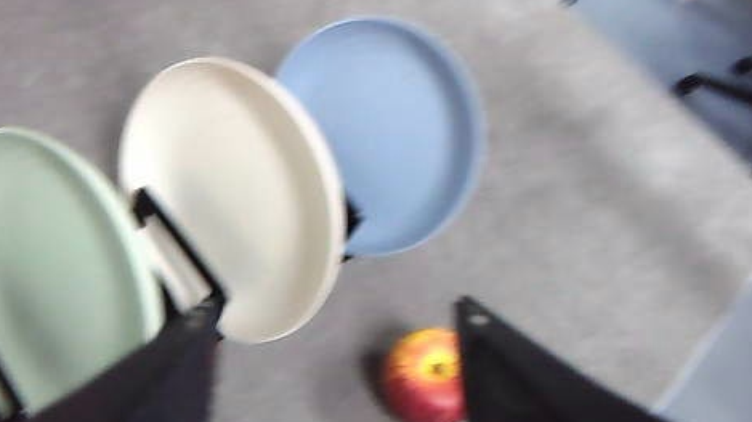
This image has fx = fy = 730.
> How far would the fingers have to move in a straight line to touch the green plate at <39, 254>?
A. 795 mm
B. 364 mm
B
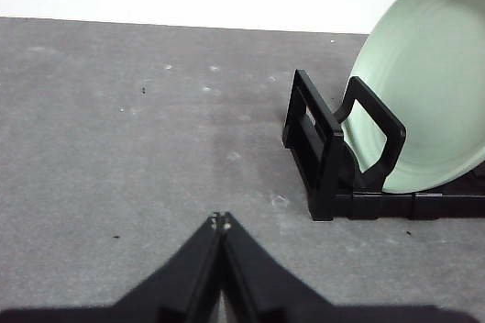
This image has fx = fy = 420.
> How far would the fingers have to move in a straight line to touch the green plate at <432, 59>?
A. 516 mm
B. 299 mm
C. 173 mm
B
